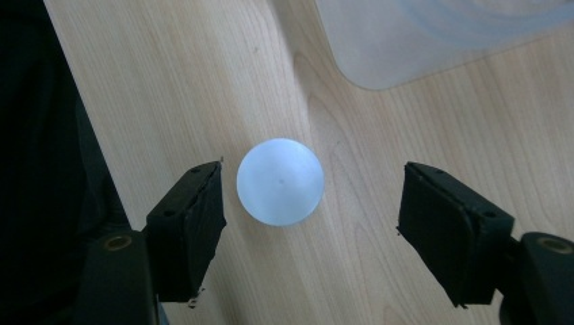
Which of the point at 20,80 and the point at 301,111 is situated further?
the point at 20,80

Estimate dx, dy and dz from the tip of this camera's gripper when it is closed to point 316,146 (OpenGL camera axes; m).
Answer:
(0.010, 0.016, -0.076)

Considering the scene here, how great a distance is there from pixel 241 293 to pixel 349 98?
14.1 centimetres

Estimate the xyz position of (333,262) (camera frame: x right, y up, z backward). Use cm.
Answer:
(3.0, -6.4, -18.9)

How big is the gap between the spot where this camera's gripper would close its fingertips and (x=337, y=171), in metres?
0.080

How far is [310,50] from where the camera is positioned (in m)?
0.187

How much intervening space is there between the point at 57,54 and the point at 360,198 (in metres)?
0.250

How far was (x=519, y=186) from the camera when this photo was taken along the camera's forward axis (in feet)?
0.658

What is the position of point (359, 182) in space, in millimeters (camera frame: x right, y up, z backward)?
(47, -13, -190)

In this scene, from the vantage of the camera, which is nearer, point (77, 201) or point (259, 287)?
point (259, 287)

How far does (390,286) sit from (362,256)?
28mm

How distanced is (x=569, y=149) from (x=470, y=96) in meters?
0.081

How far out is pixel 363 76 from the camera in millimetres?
190

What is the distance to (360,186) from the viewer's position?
191 millimetres

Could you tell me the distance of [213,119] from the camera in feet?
0.599

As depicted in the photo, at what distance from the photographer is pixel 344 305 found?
19.0 cm

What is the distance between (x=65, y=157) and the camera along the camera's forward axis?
0.798 feet

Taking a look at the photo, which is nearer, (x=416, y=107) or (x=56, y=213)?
(x=416, y=107)

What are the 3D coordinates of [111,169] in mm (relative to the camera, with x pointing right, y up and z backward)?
(-106, -5, -178)

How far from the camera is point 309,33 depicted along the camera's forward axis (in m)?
0.187

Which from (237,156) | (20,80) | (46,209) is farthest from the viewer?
(46,209)

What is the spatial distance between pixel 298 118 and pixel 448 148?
103 mm

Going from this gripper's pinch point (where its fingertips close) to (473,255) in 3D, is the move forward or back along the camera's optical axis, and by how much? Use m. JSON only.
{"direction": "back", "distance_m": 0.044}

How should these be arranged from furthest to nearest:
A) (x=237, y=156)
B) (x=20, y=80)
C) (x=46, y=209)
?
(x=46, y=209), (x=20, y=80), (x=237, y=156)

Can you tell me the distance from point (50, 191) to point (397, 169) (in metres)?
0.273

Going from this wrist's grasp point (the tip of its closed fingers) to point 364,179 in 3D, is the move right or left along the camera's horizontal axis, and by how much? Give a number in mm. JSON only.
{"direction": "right", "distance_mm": 42}

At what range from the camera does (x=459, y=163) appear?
0.197 metres
